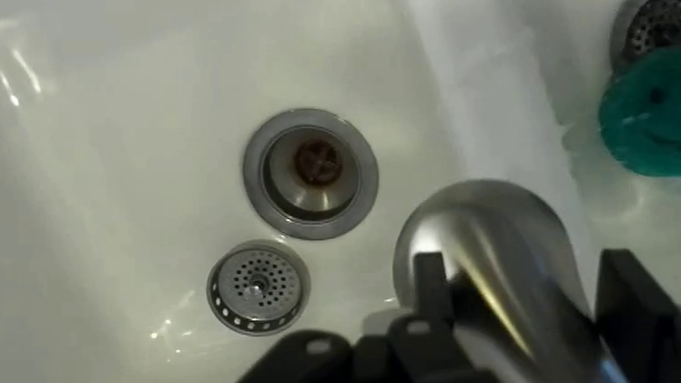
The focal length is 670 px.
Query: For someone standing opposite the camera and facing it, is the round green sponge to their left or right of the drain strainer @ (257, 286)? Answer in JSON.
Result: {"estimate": "left"}
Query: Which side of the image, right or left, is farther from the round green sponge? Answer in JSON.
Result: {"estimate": "left"}
